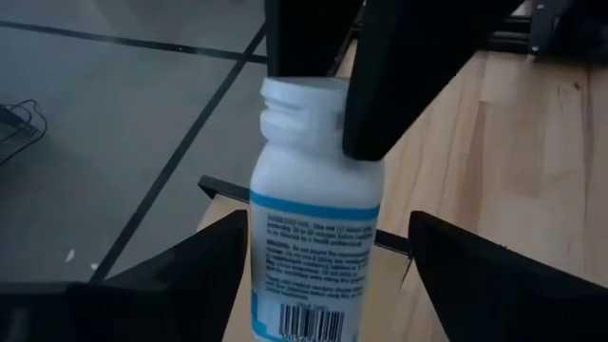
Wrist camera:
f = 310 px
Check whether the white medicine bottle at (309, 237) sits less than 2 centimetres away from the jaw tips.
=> Nope.
